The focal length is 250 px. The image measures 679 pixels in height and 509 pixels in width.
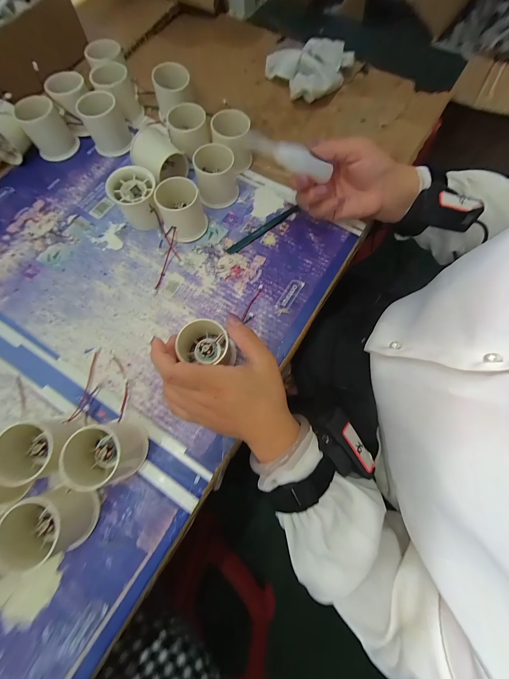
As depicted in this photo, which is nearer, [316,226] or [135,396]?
[135,396]

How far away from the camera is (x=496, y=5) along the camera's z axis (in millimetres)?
1012

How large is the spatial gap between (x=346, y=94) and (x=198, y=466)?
587 millimetres

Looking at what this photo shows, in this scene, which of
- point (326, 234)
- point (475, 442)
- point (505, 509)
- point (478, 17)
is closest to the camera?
point (505, 509)

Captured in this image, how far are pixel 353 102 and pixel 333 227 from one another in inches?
9.91

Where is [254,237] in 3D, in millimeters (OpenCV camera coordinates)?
(0, -135, 334)

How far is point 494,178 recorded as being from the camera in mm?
287

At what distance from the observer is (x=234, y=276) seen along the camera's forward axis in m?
0.320

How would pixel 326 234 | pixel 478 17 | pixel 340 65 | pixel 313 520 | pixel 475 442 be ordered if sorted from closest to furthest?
pixel 475 442 < pixel 313 520 < pixel 326 234 < pixel 340 65 < pixel 478 17

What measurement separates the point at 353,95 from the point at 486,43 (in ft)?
3.594

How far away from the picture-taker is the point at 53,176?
355 millimetres

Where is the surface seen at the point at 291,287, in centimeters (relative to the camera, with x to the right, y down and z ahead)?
(4.6, -6.4, 31.5)

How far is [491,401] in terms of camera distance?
0.551 feet

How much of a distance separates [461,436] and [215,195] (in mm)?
359

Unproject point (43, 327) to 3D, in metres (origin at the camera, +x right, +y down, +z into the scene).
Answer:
(-0.248, -0.015, 0.298)

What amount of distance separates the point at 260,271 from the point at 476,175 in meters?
0.271

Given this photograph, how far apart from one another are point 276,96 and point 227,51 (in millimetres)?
131

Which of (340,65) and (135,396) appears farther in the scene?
(340,65)

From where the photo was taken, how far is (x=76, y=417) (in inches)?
10.46

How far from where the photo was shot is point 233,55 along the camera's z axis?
0.440 m

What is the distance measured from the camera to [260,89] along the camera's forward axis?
428 millimetres

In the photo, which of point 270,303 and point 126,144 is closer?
point 270,303

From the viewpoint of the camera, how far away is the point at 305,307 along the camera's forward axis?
30.7 centimetres
